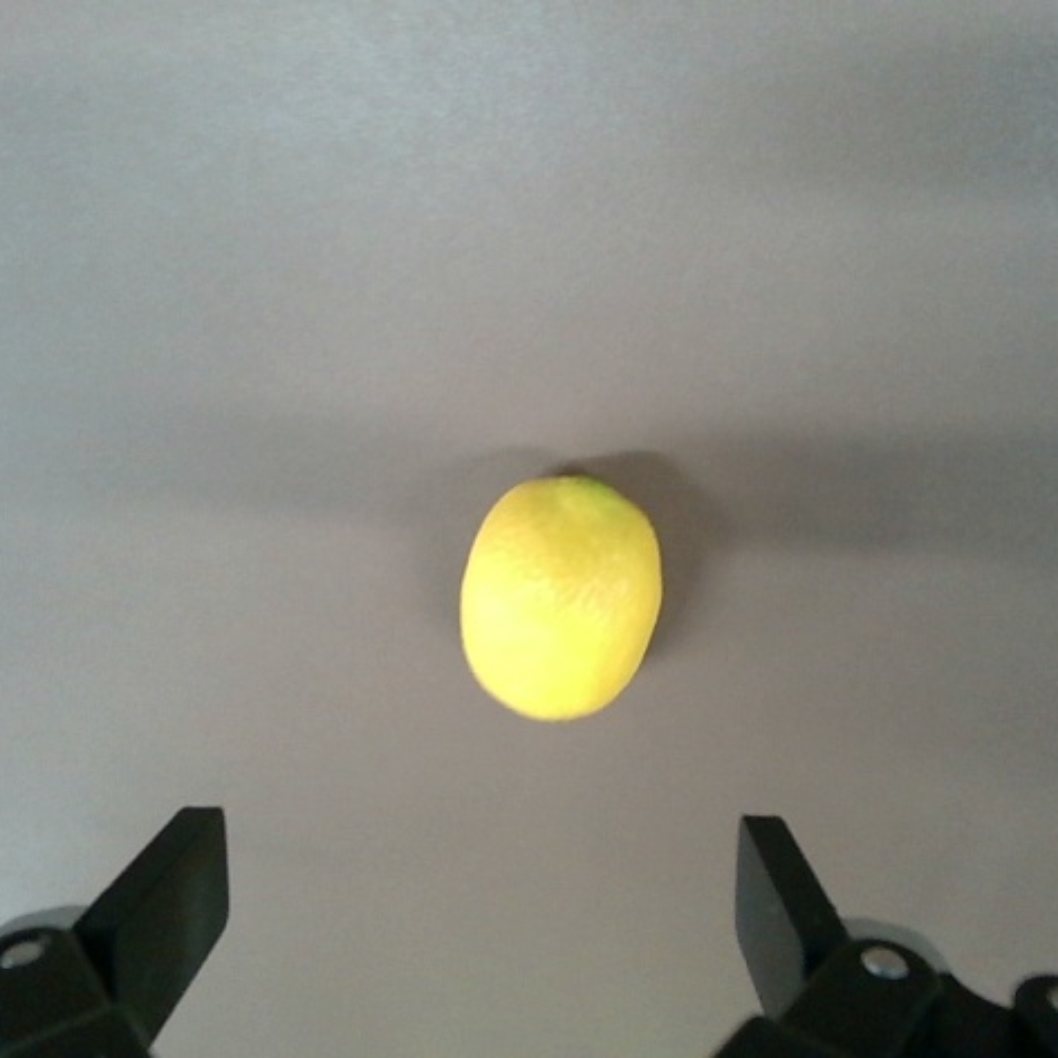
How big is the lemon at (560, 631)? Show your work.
True span ~ 7.6 cm
Edge pixels: (560, 476), (560, 718)
Span in the image = 718 - 476 = 242 px
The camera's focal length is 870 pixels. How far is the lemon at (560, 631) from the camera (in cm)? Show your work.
Distance = focal length * true span / span in the image = 870 * 7.6 / 242 = 27.3 cm
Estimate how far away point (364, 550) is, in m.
0.322
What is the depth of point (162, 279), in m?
0.291
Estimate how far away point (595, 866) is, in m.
0.370
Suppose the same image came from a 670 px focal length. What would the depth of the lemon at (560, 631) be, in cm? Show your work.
Distance = focal length * true span / span in the image = 670 * 7.6 / 242 = 21.0 cm
